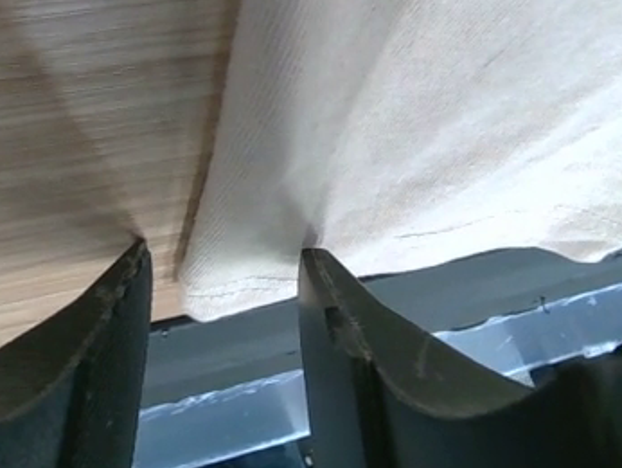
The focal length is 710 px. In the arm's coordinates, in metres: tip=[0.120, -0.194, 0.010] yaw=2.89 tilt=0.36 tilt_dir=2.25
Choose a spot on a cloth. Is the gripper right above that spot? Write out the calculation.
Cloth: at (527, 26)
Going straight down, the gripper lands at: (227, 249)
Error right in the picture ≈ 0.045 m
Error up in the picture ≈ 0.060 m
Picture right, in the arm's axes = (cos(yaw), sin(yaw)) = (cos(2.89), sin(2.89)) = (-0.969, 0.249)
Picture up, in the arm's axes = (-sin(yaw), cos(yaw)) = (-0.249, -0.969)
Move = error right × picture right + error up × picture up = 0.045 × (-0.969, 0.249) + 0.060 × (-0.249, -0.969) = (-0.059, -0.047) m
Target = tip + move = (0.120, -0.194) + (-0.059, -0.047) = (0.061, -0.241) m
Length of the move = √((-0.059)² + (-0.047)²) = 0.075 m
Lined up (within 0.02 m)? 0.075 ≥ 0.02, so no
